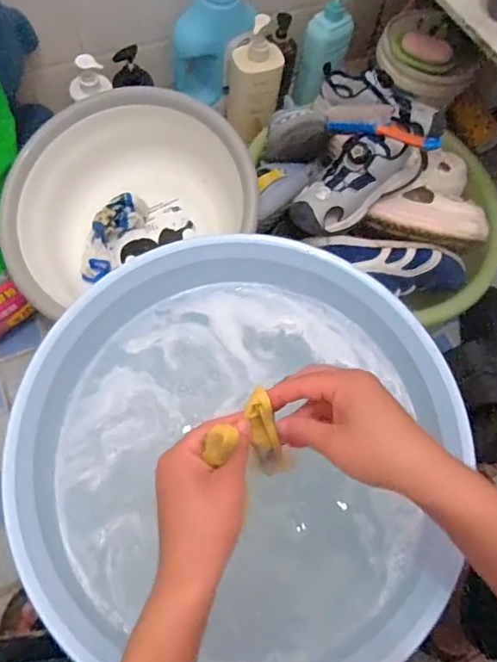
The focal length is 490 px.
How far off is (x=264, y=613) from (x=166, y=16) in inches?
34.27

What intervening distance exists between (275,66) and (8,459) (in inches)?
26.95

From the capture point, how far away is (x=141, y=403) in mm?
480

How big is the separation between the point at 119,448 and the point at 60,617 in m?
0.134

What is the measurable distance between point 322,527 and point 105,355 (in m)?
0.263

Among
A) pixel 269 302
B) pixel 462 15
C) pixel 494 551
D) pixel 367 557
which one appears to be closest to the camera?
pixel 494 551

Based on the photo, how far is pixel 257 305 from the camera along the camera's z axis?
53.4cm

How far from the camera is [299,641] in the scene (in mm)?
417

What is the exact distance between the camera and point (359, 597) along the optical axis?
0.428 m

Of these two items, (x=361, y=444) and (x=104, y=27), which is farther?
(x=104, y=27)

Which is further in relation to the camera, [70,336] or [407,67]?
[407,67]

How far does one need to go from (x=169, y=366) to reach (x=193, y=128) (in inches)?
16.07

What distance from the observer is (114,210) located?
750 mm

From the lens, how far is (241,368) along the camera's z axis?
501mm

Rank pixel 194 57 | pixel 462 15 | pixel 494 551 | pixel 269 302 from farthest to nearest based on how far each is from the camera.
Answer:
pixel 194 57
pixel 462 15
pixel 269 302
pixel 494 551

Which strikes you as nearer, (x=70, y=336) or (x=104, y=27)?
(x=70, y=336)

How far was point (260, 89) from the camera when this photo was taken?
0.783 meters

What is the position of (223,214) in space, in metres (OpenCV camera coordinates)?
(-0.039, -0.181, 0.754)

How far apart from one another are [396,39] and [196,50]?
349mm

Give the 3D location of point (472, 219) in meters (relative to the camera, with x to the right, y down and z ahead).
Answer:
(0.298, -0.150, 0.654)

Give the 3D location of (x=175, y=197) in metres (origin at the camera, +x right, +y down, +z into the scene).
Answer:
(-0.116, -0.211, 0.765)

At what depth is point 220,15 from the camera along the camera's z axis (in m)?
0.713

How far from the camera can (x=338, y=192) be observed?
614 millimetres
